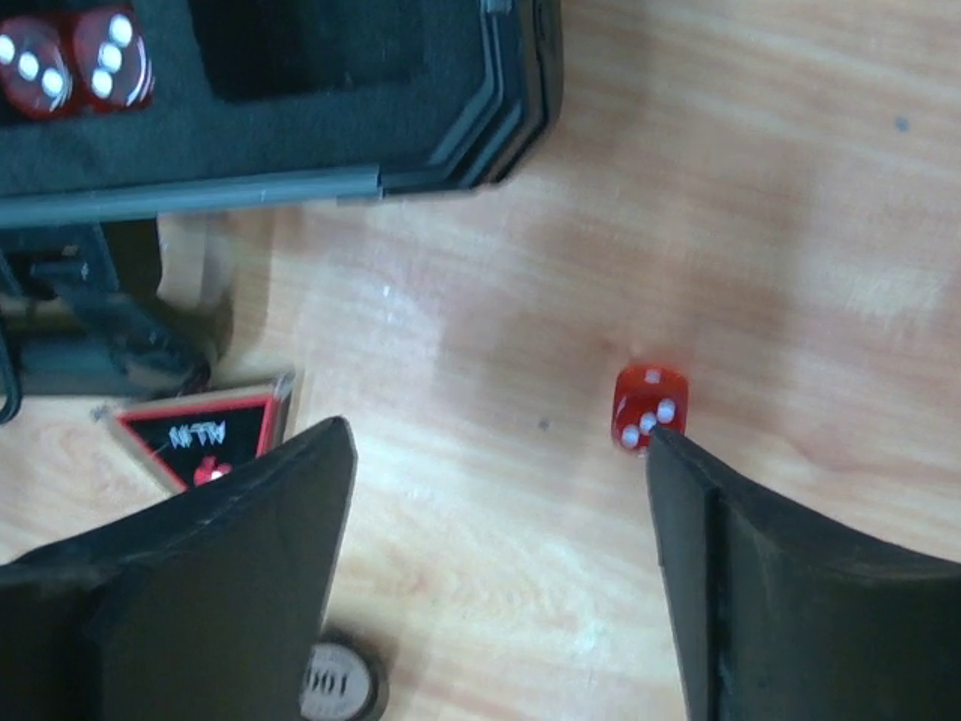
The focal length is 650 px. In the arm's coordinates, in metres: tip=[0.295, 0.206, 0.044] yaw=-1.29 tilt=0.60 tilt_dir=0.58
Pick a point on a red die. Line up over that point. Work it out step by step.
Red die: pixel (650, 389)
Spot straight below the gripper: (523, 392)
Offset right in the image ≈ 0.034 m
Offset up in the image ≈ 0.008 m
Image right, in the arm's axes = (cos(yaw), sin(yaw)) = (cos(-1.29), sin(-1.29)) = (0.277, -0.961)
Image up, in the arm's axes = (-sin(yaw), cos(yaw)) = (0.961, 0.277)
Move = offset right × image right + offset up × image up = 0.034 × (0.277, -0.961) + 0.008 × (0.961, 0.277) = (0.017, -0.030) m
Target = tip + move = (0.295, 0.206) + (0.017, -0.030) = (0.312, 0.176) m
Distance to move = √(0.017² + (-0.030)²) = 0.034 m
Lined up already (within 0.02 m)? 0.034 ≥ 0.02, so no
